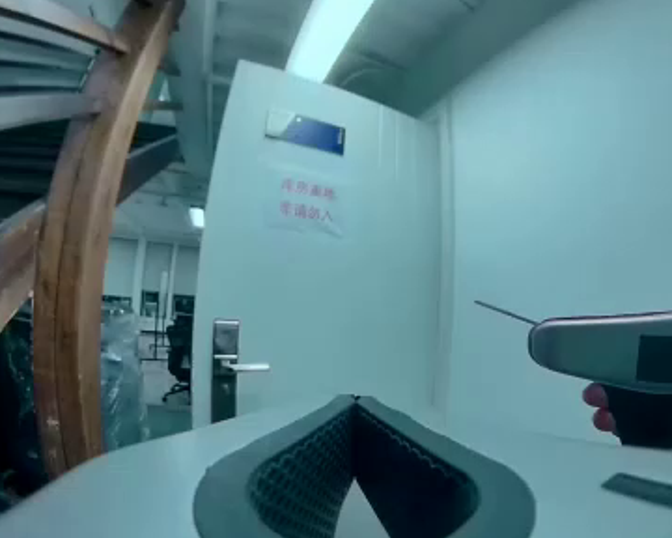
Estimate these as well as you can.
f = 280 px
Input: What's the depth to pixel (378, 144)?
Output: approximately 1.010 m
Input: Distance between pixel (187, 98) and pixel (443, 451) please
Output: approximately 1.994 m
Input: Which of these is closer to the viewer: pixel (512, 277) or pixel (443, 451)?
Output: pixel (443, 451)
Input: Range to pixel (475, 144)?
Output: approximately 0.962 m
